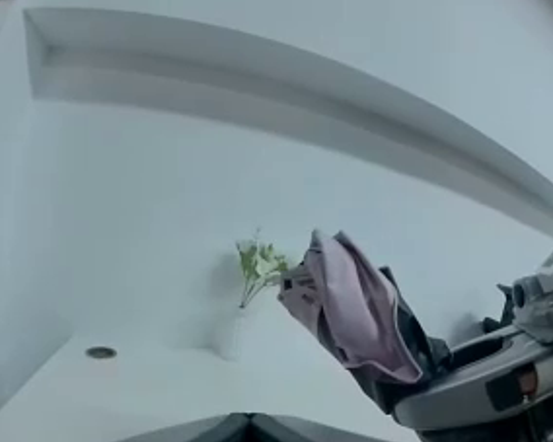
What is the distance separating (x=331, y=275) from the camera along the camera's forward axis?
7.29 inches

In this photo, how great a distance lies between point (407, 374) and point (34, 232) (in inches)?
30.08

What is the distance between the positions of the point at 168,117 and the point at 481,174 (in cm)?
113.2

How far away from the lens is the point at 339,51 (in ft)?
2.20

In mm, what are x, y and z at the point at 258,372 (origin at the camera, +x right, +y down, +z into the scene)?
(-36, 329, 582)

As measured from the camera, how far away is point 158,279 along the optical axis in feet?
2.13

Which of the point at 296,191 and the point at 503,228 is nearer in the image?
the point at 296,191

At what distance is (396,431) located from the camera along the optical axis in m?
0.40

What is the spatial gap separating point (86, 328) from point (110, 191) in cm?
33.2

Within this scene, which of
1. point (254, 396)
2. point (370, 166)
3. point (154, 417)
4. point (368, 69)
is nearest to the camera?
point (154, 417)

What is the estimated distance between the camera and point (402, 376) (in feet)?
0.51

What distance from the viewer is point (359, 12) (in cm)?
70.5

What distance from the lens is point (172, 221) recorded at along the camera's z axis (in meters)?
0.67

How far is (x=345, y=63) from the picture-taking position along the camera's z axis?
0.67 meters

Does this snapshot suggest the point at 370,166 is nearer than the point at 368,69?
No

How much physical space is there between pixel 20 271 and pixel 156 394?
46.2 centimetres

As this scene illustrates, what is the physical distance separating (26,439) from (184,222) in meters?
0.53

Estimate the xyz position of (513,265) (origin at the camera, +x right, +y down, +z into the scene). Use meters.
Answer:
(1.044, 0.161, 1.116)

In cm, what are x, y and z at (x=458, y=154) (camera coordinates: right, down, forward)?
(67.0, -25.8, 101.8)

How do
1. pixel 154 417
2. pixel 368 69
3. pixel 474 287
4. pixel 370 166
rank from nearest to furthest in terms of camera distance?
pixel 154 417 < pixel 368 69 < pixel 370 166 < pixel 474 287

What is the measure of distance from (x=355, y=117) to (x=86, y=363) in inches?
36.60

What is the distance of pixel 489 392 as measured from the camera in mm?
125

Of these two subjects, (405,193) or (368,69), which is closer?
(368,69)
